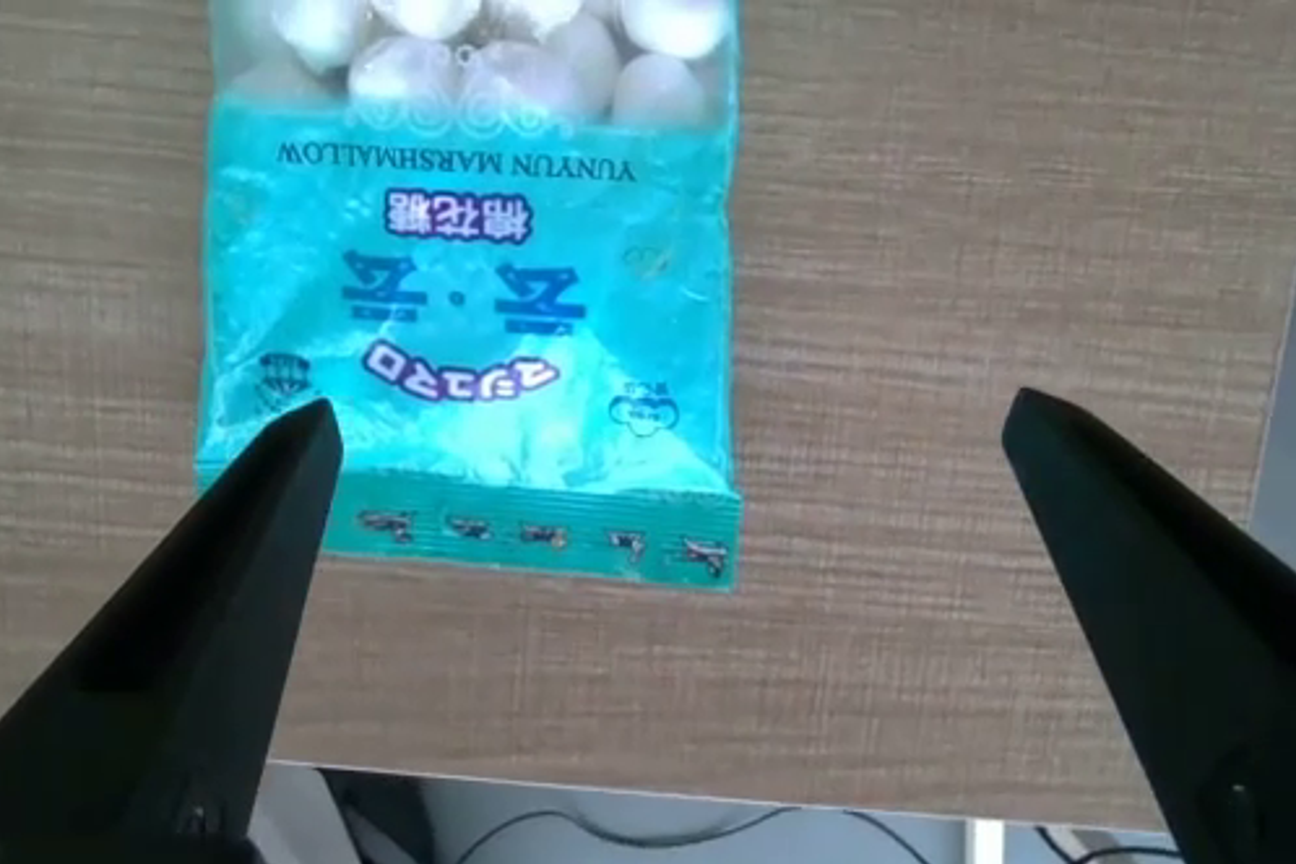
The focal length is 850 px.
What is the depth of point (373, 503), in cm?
21.0
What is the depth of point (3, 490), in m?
0.249
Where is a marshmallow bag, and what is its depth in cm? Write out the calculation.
Position in the image: (467, 235)
Edge pixels: (206, 294), (729, 294)
Apparent size = 729 - 206 = 523 px
Actual size ≈ 12.4 cm
Distance from the camera = focal length · actual size / apparent size = 850 · 12.4 / 523 = 20.2 cm
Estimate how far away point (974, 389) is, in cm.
22.8
